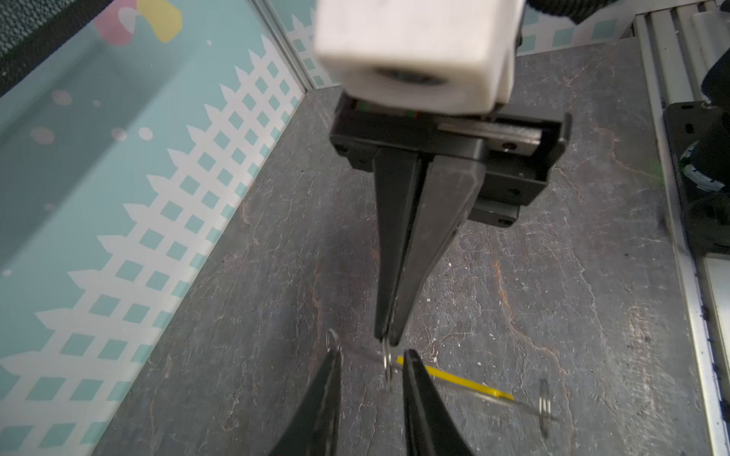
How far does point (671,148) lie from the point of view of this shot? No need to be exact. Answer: 12 inches.
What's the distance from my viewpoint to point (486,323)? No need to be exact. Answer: 12 inches.
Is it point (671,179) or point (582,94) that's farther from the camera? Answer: Point (582,94).
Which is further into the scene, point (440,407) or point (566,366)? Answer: Point (566,366).
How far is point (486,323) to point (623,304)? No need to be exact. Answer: 5 inches.
